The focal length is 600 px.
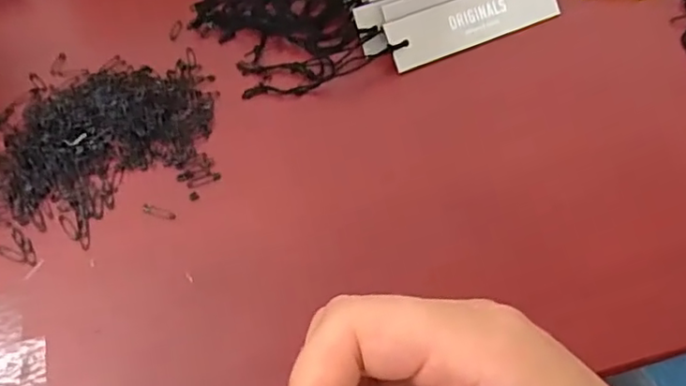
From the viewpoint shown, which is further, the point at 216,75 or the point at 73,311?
the point at 216,75

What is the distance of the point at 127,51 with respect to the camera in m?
0.401

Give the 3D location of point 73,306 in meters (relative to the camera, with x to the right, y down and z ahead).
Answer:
(-0.132, 0.056, 0.297)

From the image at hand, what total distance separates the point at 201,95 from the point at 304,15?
9.4 cm

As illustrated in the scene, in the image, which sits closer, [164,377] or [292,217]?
[164,377]

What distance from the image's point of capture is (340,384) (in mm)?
149

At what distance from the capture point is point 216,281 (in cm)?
30.4

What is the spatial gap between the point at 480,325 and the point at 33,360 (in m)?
0.229

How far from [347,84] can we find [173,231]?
0.143 metres

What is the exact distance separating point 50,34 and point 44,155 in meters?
0.116

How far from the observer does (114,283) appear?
303 millimetres

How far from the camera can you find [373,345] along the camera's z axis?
0.488ft

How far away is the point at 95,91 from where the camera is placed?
0.378 meters

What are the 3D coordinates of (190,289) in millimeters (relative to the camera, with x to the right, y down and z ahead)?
(-76, 49, 302)

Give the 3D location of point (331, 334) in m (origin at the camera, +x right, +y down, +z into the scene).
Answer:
(-0.003, 0.036, 0.150)

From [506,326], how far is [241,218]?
205 millimetres

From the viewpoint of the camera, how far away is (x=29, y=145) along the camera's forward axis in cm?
35.1

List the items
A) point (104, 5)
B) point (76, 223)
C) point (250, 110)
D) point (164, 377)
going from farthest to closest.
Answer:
point (104, 5)
point (250, 110)
point (76, 223)
point (164, 377)

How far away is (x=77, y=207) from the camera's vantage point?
331 mm

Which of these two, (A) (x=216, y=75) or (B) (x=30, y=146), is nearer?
(B) (x=30, y=146)

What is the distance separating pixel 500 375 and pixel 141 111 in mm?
288

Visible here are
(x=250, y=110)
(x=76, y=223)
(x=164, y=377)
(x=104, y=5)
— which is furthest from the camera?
(x=104, y=5)

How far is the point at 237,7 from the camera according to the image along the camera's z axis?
41.9 centimetres
